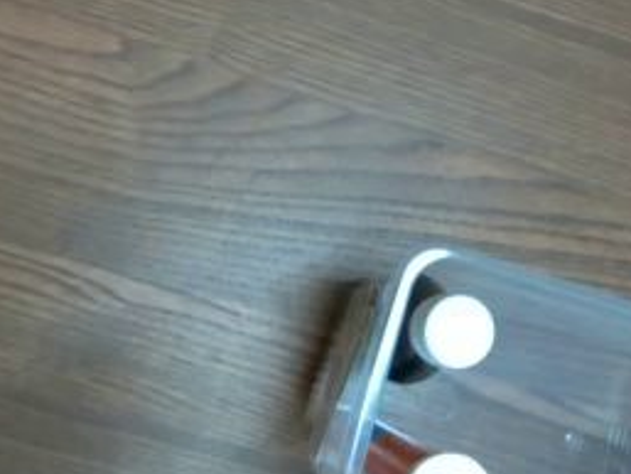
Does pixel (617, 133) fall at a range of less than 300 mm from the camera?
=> nope
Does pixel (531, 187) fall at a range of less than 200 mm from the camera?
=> nope
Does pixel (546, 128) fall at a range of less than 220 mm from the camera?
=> nope
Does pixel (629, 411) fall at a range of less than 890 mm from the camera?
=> yep
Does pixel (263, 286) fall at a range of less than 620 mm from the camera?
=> yep
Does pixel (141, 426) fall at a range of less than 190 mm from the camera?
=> nope
